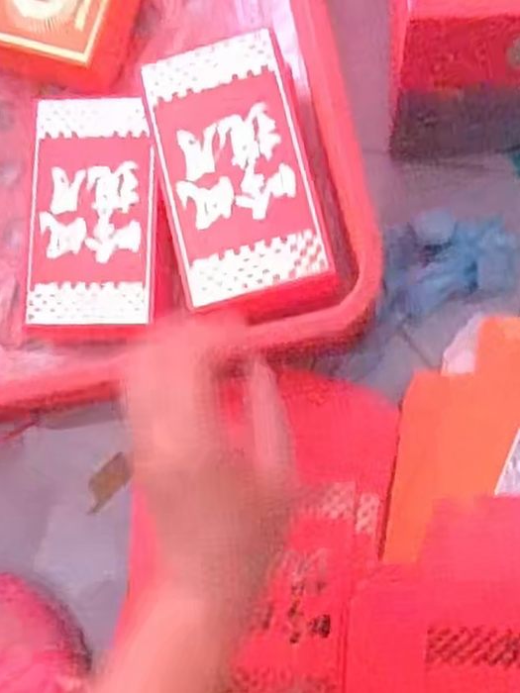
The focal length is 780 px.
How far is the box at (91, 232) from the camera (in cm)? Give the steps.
Edge pixels: (94, 98), (88, 339)
Actual size ≈ 16.8 cm
Apparent size = √((94 - 88)² + (339 - 98)²) = 241 px
Depth = focal length × actual size / apparent size = 780 × 16.8 / 241 = 54.4 cm
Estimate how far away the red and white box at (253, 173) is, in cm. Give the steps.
Edge pixels: (203, 45), (269, 313)
Actual size ≈ 17.0 cm
Apparent size = √((269 - 203)² + (313 - 45)²) = 276 px
Depth = focal length × actual size / apparent size = 780 × 17.0 / 276 = 48.0 cm
